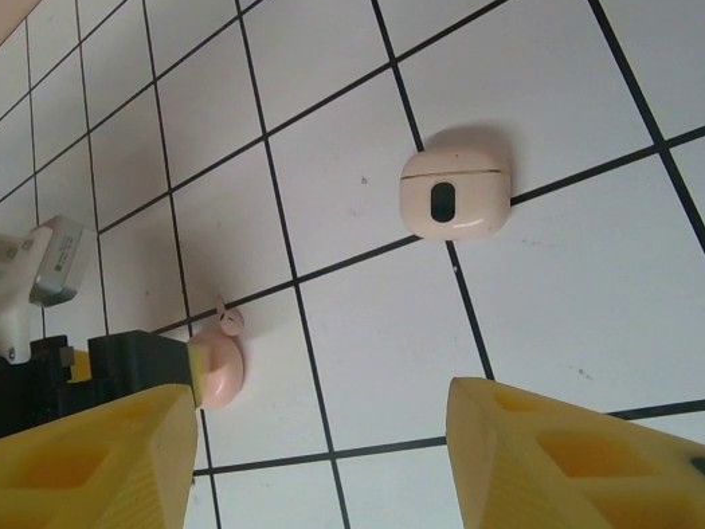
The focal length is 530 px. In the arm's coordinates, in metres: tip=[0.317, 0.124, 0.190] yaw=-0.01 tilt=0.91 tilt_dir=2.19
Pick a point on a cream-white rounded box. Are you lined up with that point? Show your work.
Cream-white rounded box: pixel (453, 192)
Spot straight below the gripper: (563, 361)
Offset right in the image ~ -0.033 m
Offset up in the image ~ 0.077 m
Image right, in the arm's axes = (cos(yaw), sin(yaw)) = (cos(-0.01), sin(-0.01)) = (1.000, -0.010)
Image up, in the arm's axes = (-sin(yaw), cos(yaw)) = (0.010, 1.000)
Move = offset right * image right + offset up * image up = -0.033 * (1.000, -0.010) + 0.077 * (0.010, 1.000) = (-0.032, 0.077) m
Goal = tip + move = (0.317, 0.124) + (-0.032, 0.077) = (0.285, 0.201) m
Distance to move = sqrt((-0.032)**2 + 0.077**2) = 0.083 m
Lined up (within 0.02 m)? 0.083 >= 0.02, so no
